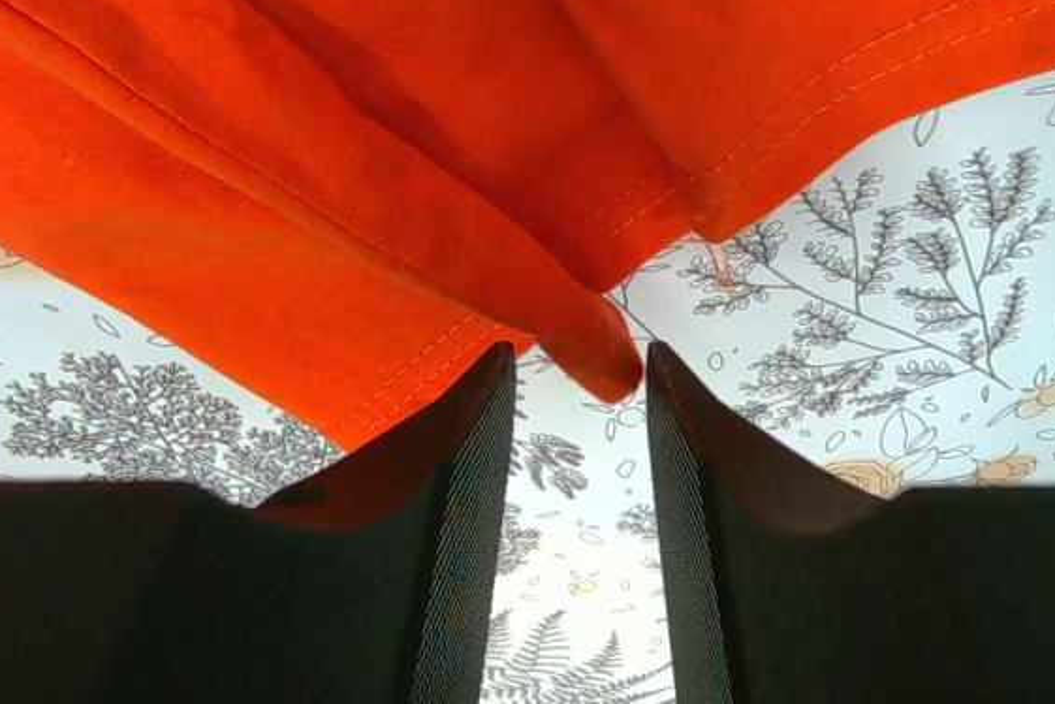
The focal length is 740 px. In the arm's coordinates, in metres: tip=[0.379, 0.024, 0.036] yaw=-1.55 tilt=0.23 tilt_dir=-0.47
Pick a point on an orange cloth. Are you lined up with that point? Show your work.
Orange cloth: at (362, 81)
Spot straight below the gripper: (578, 355)
Offset right in the image ≈ -0.036 m
Offset up in the image ≈ 0.052 m
Image right, in the arm's axes = (cos(yaw), sin(yaw)) = (cos(-1.55), sin(-1.55)) = (0.021, -1.000)
Image up, in the arm's axes = (-sin(yaw), cos(yaw)) = (1.000, 0.021)
Move = offset right * image right + offset up * image up = -0.036 * (0.021, -1.000) + 0.052 * (1.000, 0.021) = (0.051, 0.037) m
Target = tip + move = (0.379, 0.024) + (0.051, 0.037) = (0.430, 0.061) m
Length of the move = sqrt(0.051^2 + 0.037^2) = 0.063 m
Lined up (within 0.02 m)? 0.063 >= 0.02, so no
